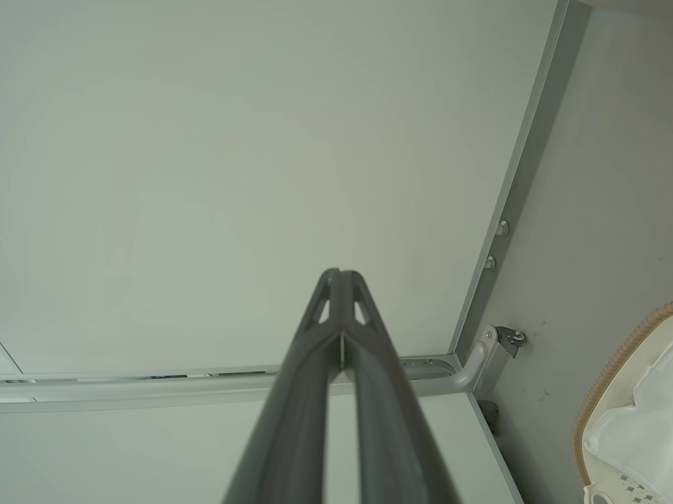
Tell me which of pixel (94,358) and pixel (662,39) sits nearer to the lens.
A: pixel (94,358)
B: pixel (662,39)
B
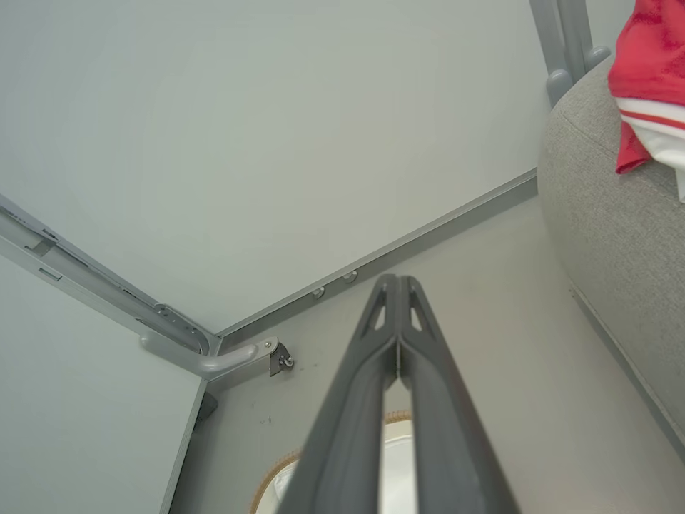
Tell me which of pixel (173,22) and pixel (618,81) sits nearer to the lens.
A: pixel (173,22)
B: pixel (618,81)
B
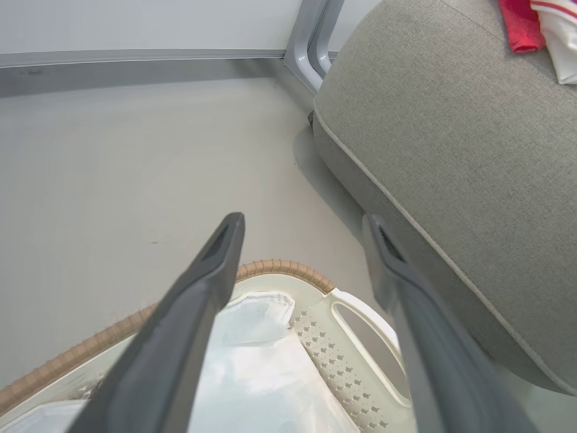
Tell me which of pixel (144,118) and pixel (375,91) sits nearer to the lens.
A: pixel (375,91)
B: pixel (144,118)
A
